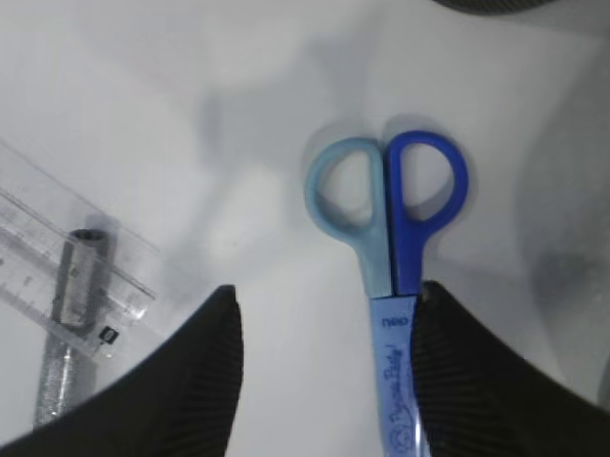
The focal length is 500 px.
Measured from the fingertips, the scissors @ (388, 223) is 5.2 cm away.
